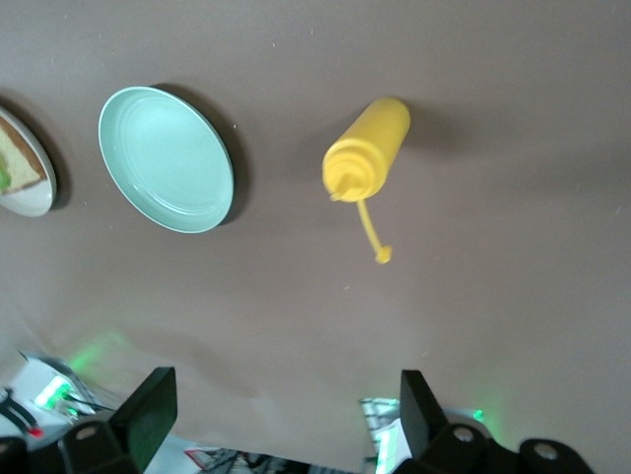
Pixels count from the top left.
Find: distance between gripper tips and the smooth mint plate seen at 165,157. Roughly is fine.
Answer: ~43 centimeters
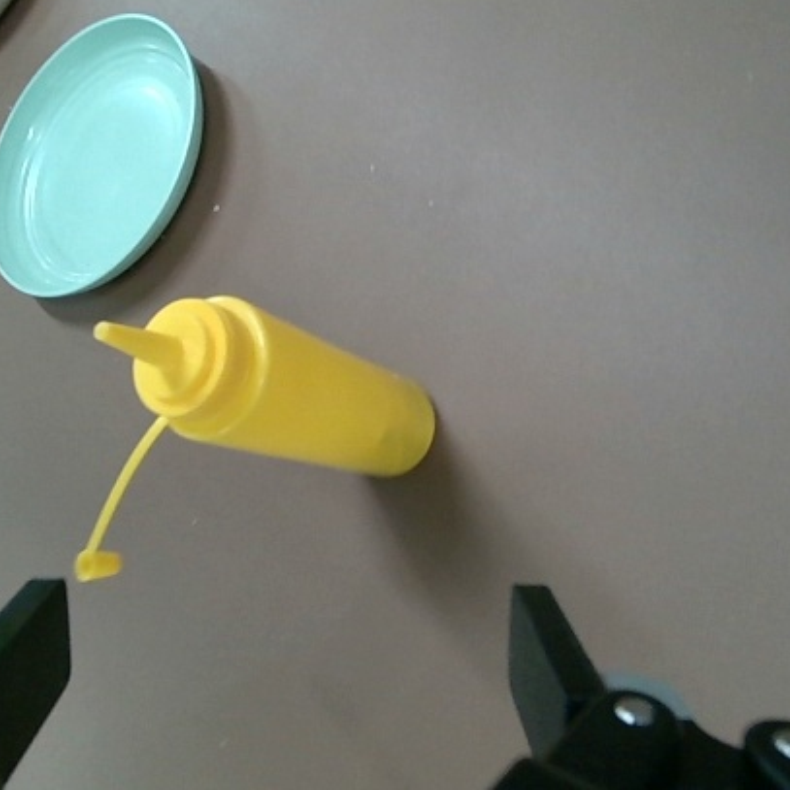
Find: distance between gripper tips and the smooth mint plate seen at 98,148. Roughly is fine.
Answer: ~43 centimeters
